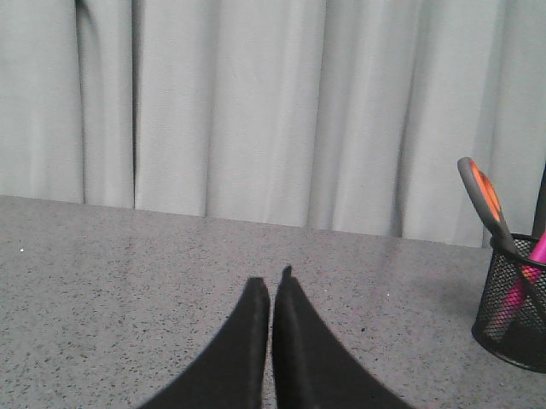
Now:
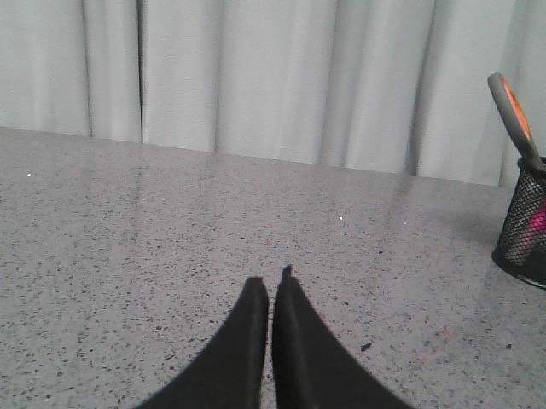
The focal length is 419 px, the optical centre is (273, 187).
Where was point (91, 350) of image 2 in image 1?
out of view
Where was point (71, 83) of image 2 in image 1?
[67, 154]
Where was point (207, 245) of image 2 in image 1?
[193, 327]
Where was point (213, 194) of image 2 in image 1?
[201, 266]
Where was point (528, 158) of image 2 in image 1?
[499, 239]
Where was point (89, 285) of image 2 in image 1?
[75, 378]
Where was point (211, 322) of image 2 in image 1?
out of view
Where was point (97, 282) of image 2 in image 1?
[83, 374]
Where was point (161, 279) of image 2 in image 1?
[146, 369]
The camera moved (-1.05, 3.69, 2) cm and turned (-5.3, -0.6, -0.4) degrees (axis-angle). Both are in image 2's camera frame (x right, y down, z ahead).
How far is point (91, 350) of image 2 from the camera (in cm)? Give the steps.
Same point in image 1: out of view, so can't triangulate
Estimated depth ≈ 23.0 cm
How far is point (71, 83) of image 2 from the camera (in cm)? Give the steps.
Same point in image 1: (67, 154)
Lens distortion: small
Corrected for the turn = (67, 154) rotated by (5.3, 0.6, 0.4) degrees = (70, 113)
Parallax in y = 113 - 83 = 30 px
Pixels from centre = 113 - 187 = -74 px
Depth = (focal length · move down - pixels from centre · move ahead) / parallax = (419 · 3.69 - (-74) · 2) / 30 = (1546.11 - (-148)) / 30 = 1694.11 / 30 = 56.5 cm
